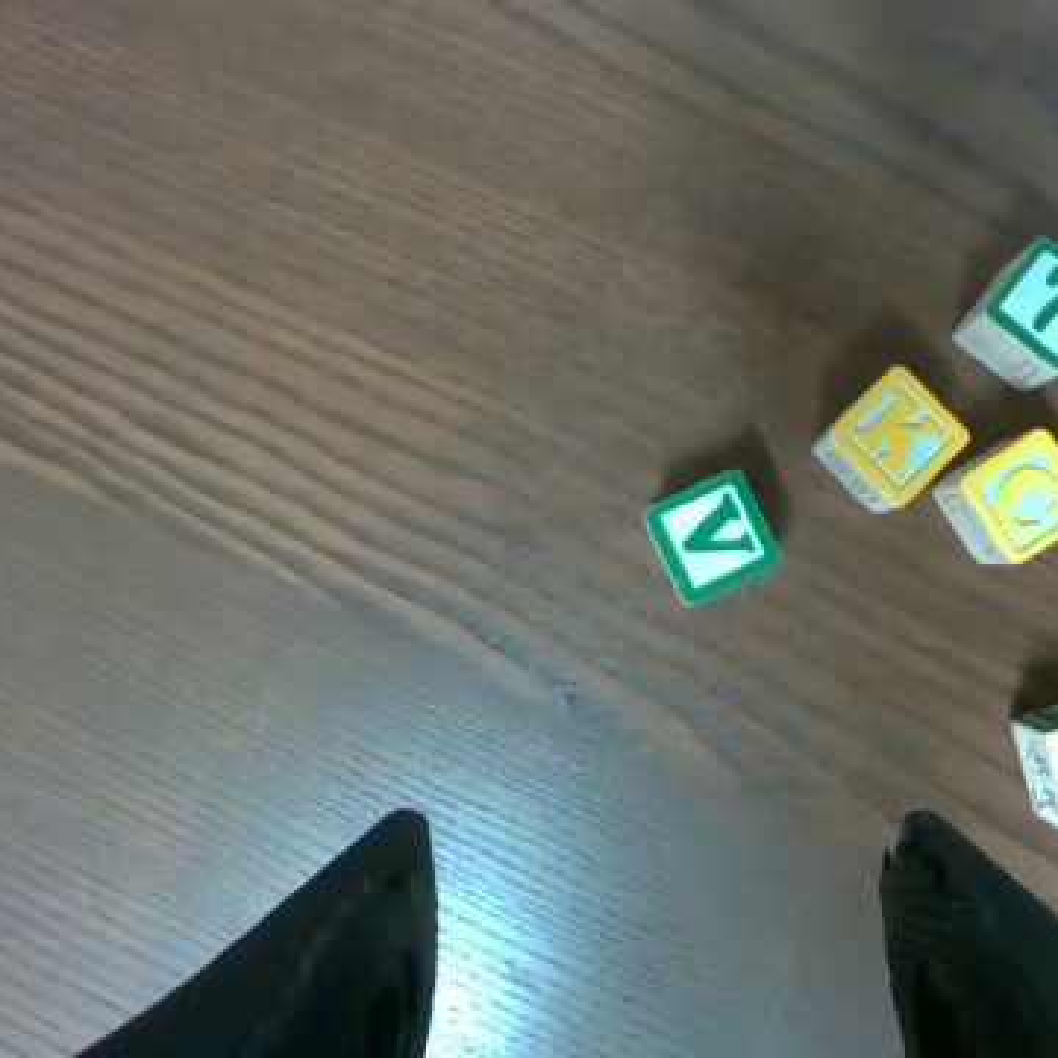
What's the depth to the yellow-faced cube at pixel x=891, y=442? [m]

0.271

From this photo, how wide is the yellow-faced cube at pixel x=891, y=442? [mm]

34

